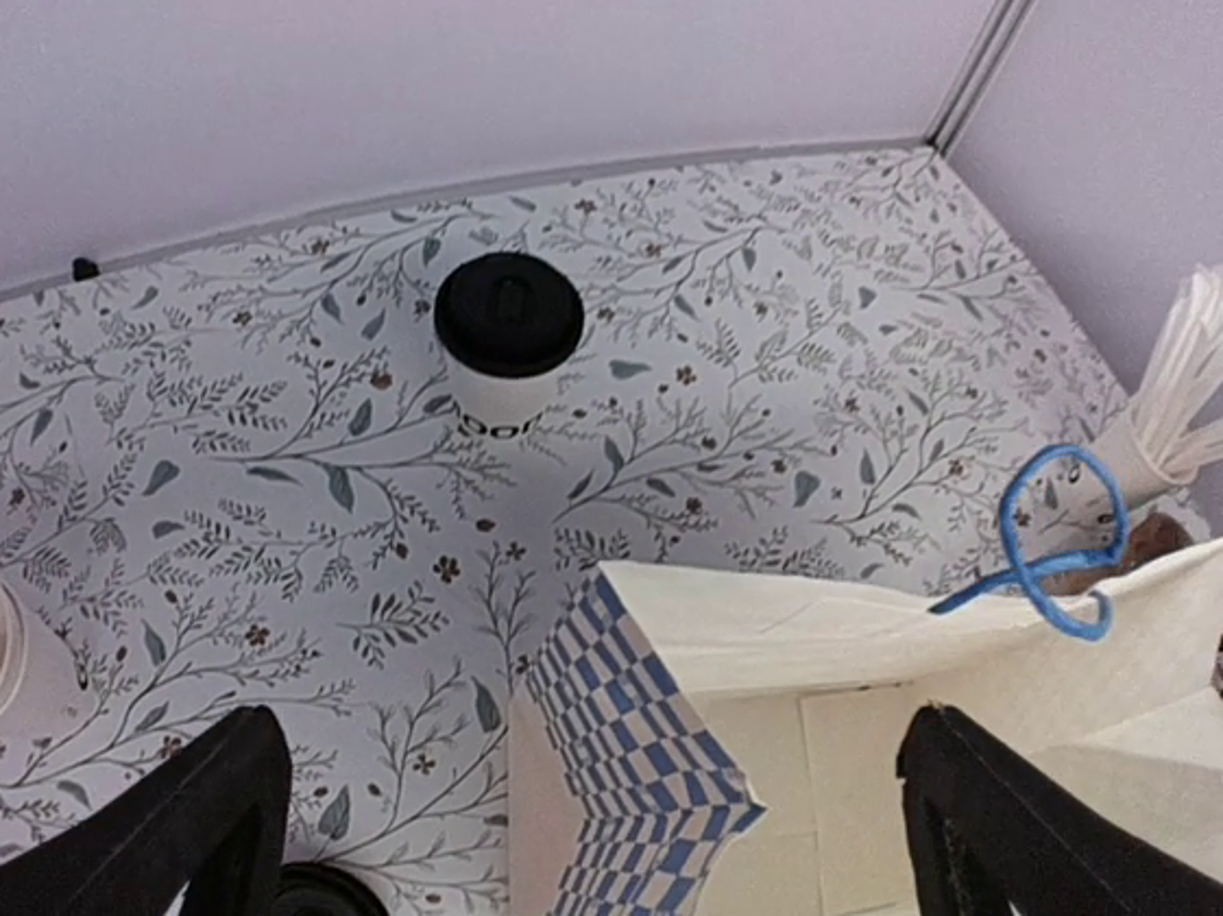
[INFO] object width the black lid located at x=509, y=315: 8.7 cm.
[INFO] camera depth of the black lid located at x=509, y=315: 42.4 cm.
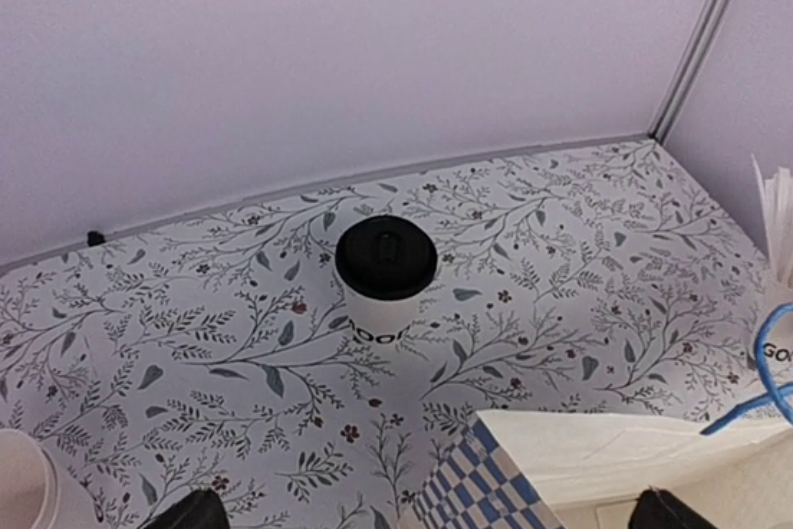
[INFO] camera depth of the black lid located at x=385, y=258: 41.0 cm.
